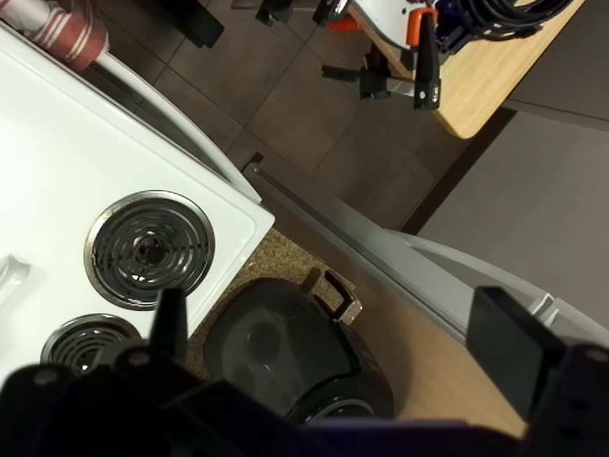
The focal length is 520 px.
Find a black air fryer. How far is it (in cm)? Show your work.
Location: (285, 349)
Endpoints: (205, 361), (364, 344)
Span in the image = sqrt((364 - 205)**2 + (361 - 344)**2) = 160 px
True span ~ 32.4 cm
Depth = focal length * true span / span in the image = 520 * 32.4 / 160 = 105.3 cm
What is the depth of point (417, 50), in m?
0.597
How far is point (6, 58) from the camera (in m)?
0.755
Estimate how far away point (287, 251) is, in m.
1.139
